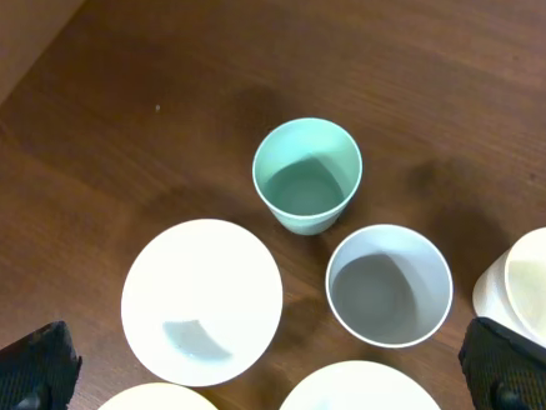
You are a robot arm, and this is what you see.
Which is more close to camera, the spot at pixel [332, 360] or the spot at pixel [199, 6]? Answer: spot at pixel [332, 360]
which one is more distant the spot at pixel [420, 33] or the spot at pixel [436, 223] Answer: spot at pixel [420, 33]
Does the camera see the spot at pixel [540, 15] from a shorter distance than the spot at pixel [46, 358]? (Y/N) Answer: N
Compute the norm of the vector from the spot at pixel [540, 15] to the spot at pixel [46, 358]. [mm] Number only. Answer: 524
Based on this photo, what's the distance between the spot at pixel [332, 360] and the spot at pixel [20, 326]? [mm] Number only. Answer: 272
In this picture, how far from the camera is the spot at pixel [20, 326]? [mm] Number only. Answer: 356
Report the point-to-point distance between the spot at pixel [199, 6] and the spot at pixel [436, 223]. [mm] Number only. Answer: 356
